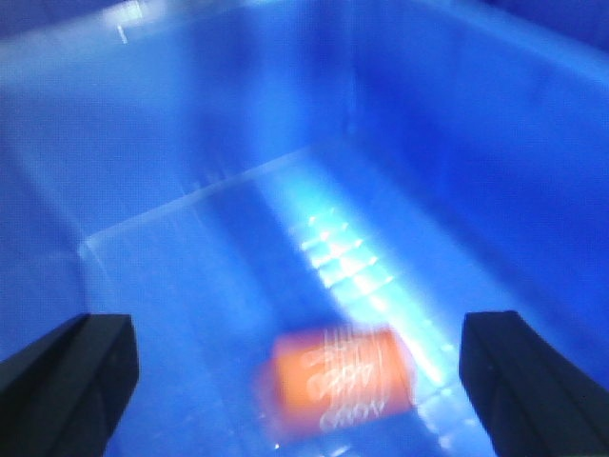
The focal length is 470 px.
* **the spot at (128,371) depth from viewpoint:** 4in.
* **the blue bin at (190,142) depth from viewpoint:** 16in.
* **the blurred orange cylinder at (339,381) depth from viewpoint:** 10in.
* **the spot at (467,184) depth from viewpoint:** 14in.
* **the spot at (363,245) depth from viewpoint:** 15in.
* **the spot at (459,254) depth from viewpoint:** 14in.
